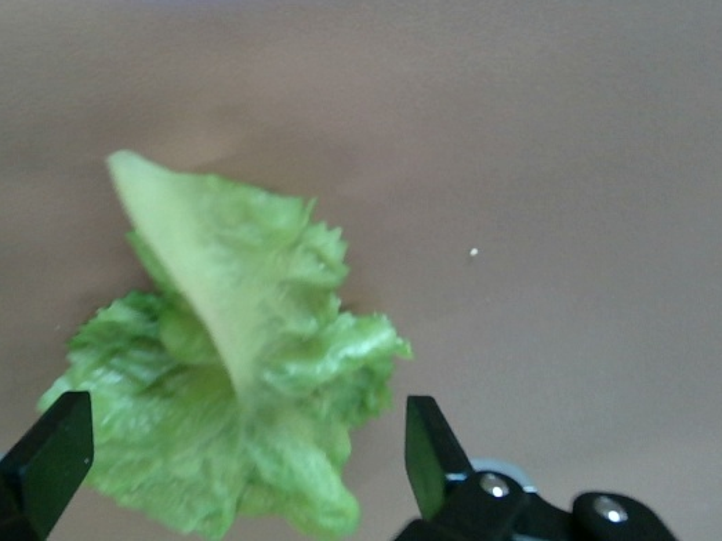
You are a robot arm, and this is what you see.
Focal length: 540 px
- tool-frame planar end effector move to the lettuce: left by 0.2 in and up by 0.7 in
